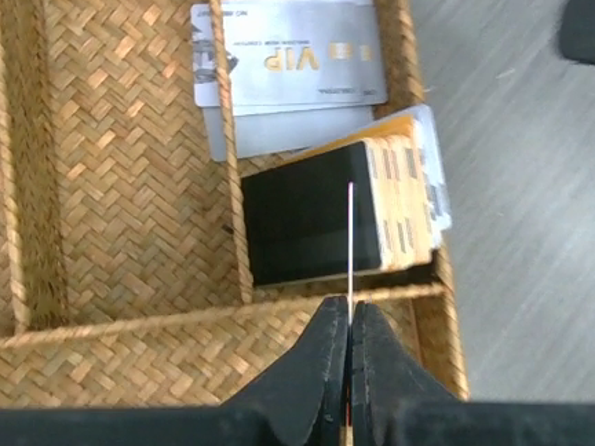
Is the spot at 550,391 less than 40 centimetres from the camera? Yes.
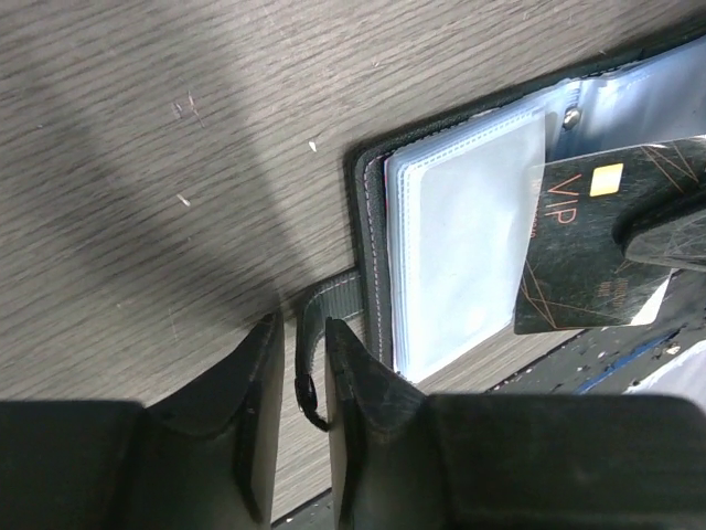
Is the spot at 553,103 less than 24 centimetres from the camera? Yes.
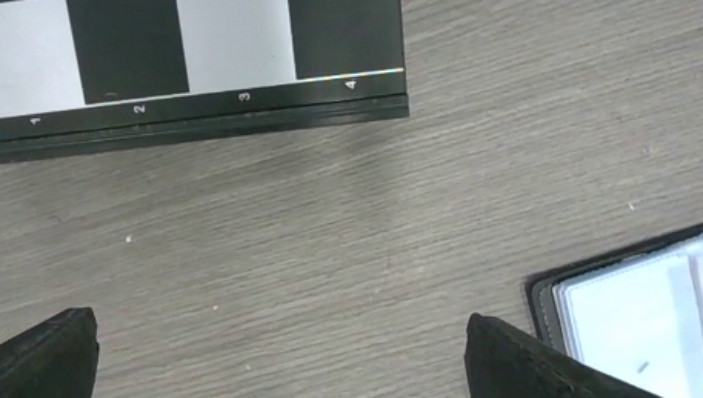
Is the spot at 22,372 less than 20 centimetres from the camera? Yes.
